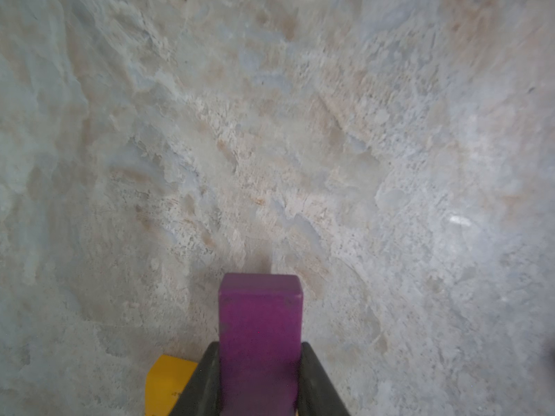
How far into the scene is the spot at pixel (x=136, y=354), counting from the camera? Report lengths in meters. Roughly is fine. Format: JSON -> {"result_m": 0.12}
Depth estimate for the spot at pixel (x=155, y=202), please. Report lengths in meters. Roughly is fine. Format: JSON -> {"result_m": 0.11}
I want to know how far the spot at pixel (x=59, y=70) is from the camera. Report lengths in meters. Roughly is fine. Format: JSON -> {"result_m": 0.10}
Camera distance of the spot at pixel (x=492, y=221)? Report lengths in meters. Roughly is fine. Format: JSON -> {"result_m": 0.10}
